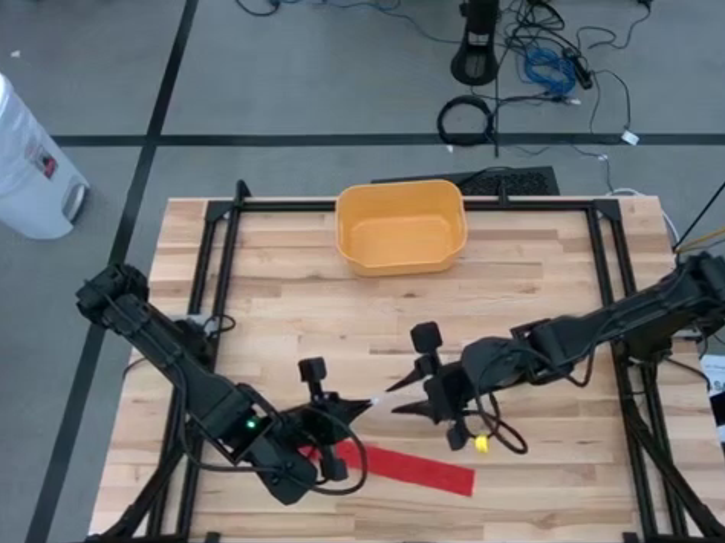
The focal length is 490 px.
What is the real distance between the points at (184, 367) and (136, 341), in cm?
6.8
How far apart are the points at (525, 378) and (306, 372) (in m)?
0.316
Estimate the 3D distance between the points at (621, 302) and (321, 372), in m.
0.427
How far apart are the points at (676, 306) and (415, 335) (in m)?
0.347
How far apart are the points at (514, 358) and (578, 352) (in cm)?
10.5
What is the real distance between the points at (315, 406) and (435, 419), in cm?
17.2
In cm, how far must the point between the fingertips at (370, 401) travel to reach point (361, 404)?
1.8
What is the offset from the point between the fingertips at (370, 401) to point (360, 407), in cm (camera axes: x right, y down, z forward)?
-1.5, 0.3, -2.3
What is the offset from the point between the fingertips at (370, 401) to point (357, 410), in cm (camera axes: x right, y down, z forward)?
-1.9, 0.7, -2.8
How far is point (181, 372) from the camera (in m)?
0.617
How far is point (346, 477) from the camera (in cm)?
70.5
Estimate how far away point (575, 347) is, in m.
0.647
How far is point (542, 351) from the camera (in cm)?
65.7
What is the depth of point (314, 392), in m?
0.723
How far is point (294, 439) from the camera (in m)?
0.673
